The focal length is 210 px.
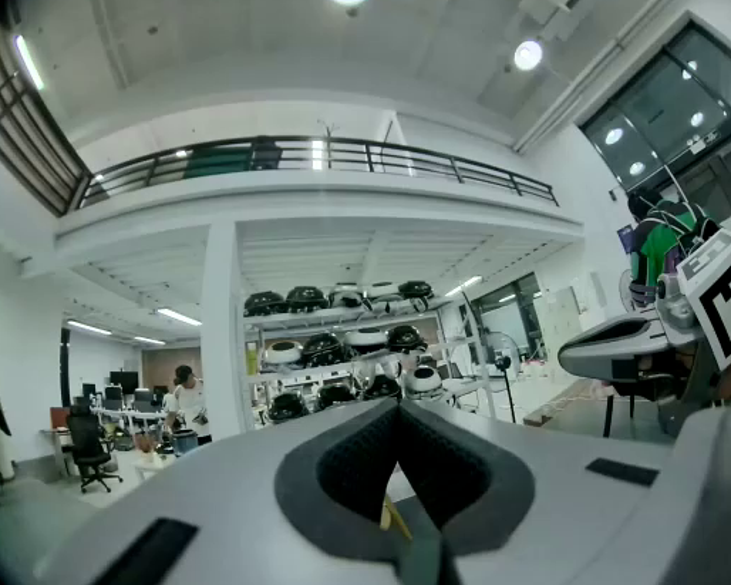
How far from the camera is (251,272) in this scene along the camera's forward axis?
3.008m

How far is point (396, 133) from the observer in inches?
119.76

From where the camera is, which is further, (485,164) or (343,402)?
(485,164)

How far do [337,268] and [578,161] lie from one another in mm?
4996

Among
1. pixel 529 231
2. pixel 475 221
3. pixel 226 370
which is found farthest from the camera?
pixel 529 231

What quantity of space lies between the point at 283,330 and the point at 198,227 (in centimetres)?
121.5

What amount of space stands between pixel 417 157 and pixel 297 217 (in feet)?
6.275

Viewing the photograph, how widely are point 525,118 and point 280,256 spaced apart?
5.606m

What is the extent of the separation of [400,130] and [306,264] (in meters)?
2.564

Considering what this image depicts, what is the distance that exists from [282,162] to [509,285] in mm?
5734

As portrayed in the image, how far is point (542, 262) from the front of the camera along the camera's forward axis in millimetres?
3728

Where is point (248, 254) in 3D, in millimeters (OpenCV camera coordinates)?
(-1482, -478, 2571)

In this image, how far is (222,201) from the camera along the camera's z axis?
1.645 m

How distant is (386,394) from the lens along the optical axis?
1590 millimetres

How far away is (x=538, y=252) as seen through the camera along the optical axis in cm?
372.1

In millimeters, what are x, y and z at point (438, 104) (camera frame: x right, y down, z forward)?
(1246, -3502, 3082)

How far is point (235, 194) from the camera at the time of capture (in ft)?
5.493

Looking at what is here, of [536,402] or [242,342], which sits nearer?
[242,342]

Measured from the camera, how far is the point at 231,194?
1.660m

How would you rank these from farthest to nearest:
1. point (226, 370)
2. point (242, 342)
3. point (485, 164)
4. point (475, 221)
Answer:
point (485, 164) → point (475, 221) → point (242, 342) → point (226, 370)

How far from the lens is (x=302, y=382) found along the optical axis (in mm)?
5876

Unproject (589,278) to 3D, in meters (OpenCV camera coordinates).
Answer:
(4.011, -0.271, 2.680)

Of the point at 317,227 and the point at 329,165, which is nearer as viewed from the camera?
the point at 317,227
